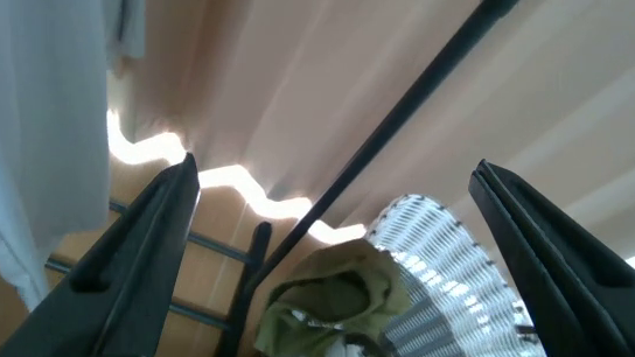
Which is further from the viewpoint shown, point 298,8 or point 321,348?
point 298,8

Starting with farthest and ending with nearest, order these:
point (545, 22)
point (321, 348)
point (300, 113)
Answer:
point (300, 113) > point (545, 22) > point (321, 348)

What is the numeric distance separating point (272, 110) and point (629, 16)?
62.9 centimetres

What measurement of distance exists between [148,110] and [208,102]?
14.5cm

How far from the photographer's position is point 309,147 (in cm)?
90.4

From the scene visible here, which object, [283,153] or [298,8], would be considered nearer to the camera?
[298,8]

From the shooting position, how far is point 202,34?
679 mm

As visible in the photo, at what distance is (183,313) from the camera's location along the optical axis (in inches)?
29.07

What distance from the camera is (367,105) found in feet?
2.57

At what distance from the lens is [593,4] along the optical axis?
58.2 cm

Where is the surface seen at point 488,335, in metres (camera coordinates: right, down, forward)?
(0.275, 0.252, 0.601)

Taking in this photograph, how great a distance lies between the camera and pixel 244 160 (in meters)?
0.95

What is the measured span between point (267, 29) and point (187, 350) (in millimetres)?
619

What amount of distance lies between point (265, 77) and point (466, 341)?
0.61m

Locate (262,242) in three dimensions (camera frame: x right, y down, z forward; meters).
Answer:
(-0.130, 0.149, 0.878)

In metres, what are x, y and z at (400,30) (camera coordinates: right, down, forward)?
(0.141, -0.250, 0.648)

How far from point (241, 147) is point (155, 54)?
0.28 meters

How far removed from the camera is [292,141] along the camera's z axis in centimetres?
90.1

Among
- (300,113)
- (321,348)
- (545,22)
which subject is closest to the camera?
(321,348)

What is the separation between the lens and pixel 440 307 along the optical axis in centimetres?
65.6

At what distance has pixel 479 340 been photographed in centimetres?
61.4

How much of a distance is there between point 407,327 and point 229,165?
559 mm

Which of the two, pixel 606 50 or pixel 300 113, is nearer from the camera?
pixel 606 50
